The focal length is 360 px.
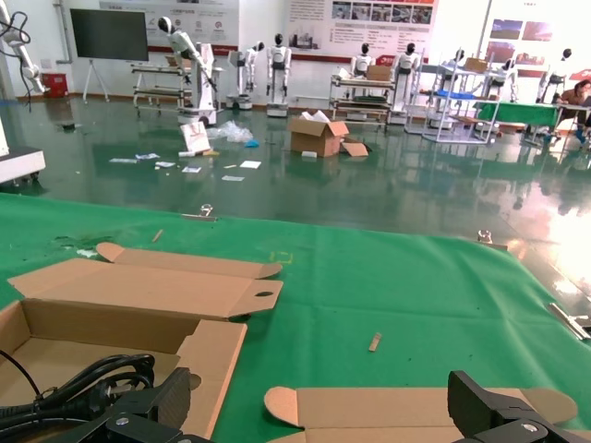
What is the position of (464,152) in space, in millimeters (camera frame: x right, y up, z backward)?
(2109, 902, -4560)

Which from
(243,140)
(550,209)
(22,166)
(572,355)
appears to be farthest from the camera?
(243,140)

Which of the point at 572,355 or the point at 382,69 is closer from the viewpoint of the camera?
the point at 572,355

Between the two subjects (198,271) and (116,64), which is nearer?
(198,271)

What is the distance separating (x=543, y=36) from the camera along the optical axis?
499.5 centimetres

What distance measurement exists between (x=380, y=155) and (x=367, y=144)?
0.51 metres

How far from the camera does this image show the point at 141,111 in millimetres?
5577

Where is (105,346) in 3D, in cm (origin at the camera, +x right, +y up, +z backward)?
(-22.2, -14.2, -41.6)

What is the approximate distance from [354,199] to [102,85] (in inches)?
198.00

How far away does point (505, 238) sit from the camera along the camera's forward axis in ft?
8.29

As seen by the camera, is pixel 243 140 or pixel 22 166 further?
pixel 243 140

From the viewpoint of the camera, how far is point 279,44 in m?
5.45

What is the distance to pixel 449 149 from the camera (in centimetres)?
465.5

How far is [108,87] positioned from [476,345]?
6.77 m

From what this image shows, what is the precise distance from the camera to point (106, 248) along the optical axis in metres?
0.61

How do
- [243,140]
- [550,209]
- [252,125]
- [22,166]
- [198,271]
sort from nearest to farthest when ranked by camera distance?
[198,271] < [22,166] < [550,209] < [243,140] < [252,125]

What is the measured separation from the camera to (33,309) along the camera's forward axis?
0.41 m

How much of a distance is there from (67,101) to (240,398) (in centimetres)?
682.6

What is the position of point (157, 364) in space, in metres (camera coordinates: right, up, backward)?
(-0.155, -0.155, -0.397)

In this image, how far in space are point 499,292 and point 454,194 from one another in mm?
2962

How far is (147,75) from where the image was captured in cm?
559.0

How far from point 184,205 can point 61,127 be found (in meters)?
2.86

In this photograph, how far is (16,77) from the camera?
5.23 metres
